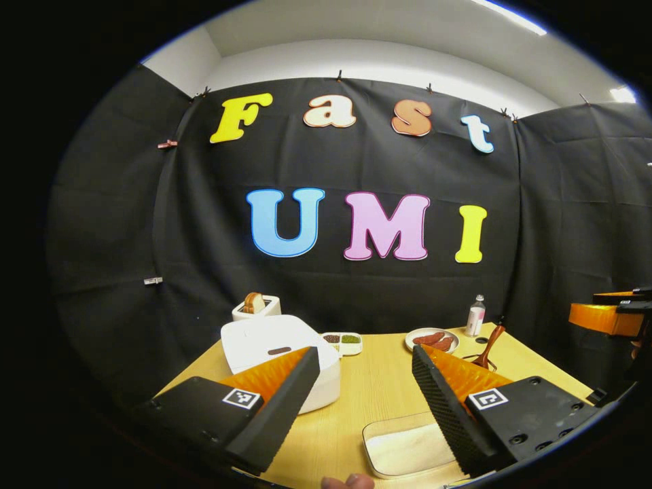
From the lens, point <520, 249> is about 74.0 cm away.
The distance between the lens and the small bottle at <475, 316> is 62.6 cm.
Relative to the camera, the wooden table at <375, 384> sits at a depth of 45.8 cm.
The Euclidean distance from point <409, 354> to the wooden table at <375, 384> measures 20.2 cm.
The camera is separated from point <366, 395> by 41.1 cm.
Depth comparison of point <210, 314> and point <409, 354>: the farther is point <210, 314>.
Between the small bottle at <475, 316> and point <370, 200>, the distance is 66.7 cm.
